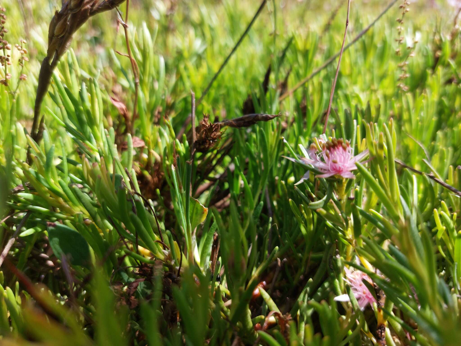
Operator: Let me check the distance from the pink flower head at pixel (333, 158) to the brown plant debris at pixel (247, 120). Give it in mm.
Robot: approximately 39 mm
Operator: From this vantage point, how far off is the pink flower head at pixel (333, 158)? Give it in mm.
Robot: approximately 158 mm
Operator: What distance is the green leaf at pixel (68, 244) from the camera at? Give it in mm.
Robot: approximately 156 mm
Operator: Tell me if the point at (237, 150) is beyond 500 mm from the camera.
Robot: no
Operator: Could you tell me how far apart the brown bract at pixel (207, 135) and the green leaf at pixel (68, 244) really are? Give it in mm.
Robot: approximately 66 mm
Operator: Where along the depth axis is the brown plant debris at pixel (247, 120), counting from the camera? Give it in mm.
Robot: approximately 180 mm
